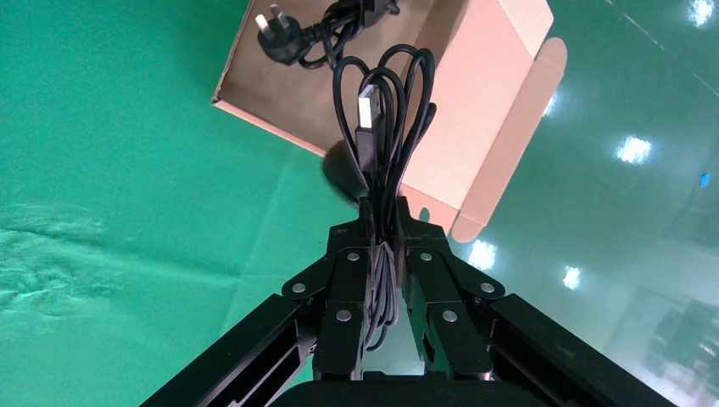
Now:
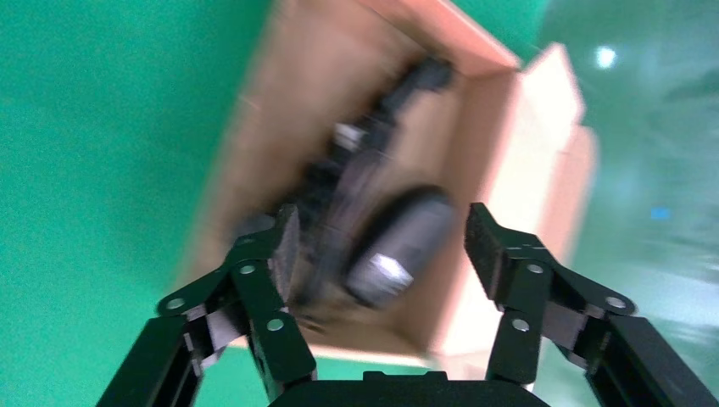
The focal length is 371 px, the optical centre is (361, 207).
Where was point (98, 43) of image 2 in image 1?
out of view
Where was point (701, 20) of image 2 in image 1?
out of view
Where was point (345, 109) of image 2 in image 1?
out of view
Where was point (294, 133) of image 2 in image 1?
out of view
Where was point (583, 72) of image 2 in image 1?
out of view
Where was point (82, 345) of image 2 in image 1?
[132, 99]
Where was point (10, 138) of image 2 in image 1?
out of view
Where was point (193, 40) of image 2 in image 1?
out of view
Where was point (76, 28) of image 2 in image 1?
out of view
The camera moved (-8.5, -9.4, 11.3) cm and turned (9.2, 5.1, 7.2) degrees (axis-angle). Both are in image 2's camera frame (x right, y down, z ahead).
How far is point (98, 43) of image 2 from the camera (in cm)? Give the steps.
Same point in image 1: out of view, so can't triangulate
Estimated depth ≈ 19.6 cm
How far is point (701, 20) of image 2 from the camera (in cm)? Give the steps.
Same point in image 1: out of view, so can't triangulate
Estimated depth ≈ 55.1 cm
